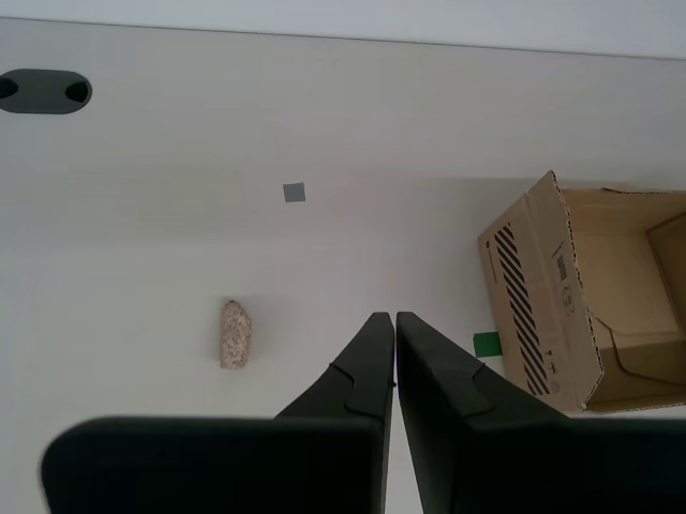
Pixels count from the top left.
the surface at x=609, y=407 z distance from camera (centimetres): 40.0
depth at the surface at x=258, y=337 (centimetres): 41.0
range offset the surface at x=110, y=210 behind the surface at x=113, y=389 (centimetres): 5.8
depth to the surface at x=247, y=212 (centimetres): 45.5
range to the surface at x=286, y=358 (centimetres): 40.7
